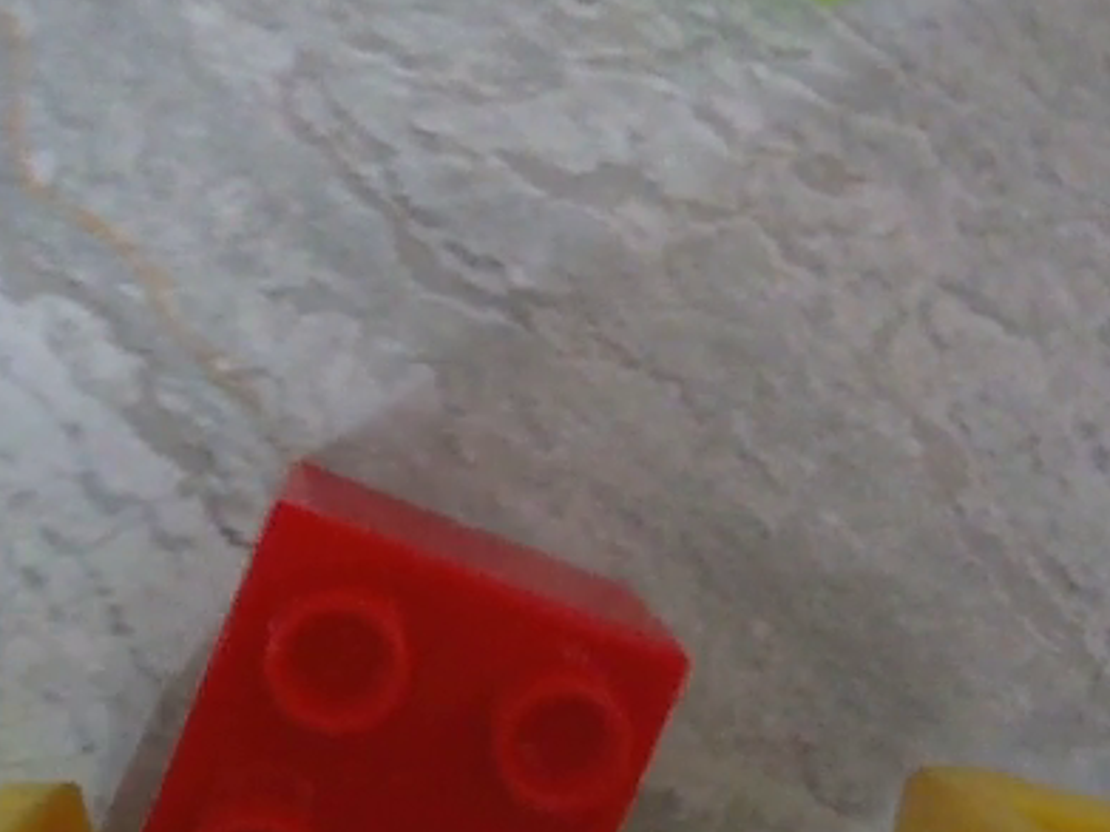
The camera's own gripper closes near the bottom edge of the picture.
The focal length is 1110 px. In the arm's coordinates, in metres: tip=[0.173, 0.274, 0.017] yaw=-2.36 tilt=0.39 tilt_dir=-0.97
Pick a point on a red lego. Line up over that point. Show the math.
Red lego: at (381, 822)
Where the gripper would land: (496, 830)
Gap right in the picture ≈ -0.009 m
Gap up in the picture ≈ 0.008 m
Picture right, in the arm's axes = (cos(yaw), sin(yaw)) = (cos(-2.36), sin(-2.36)) = (-0.710, -0.704)
Picture up, in the arm's axes = (-sin(yaw), cos(yaw)) = (0.704, -0.710)
Move = gap right × picture right + gap up × picture up = -0.009 × (-0.710, -0.704) + 0.008 × (0.704, -0.710) = (0.012, 0.001) m
New position = tip + move = (0.173, 0.274) + (0.012, 0.001) = (0.185, 0.275) m
Distance to move = √(0.012² + 0.001²) = 0.012 m
Lined up before the move (within 0.02 m)? 0.012 < 0.02, so yes
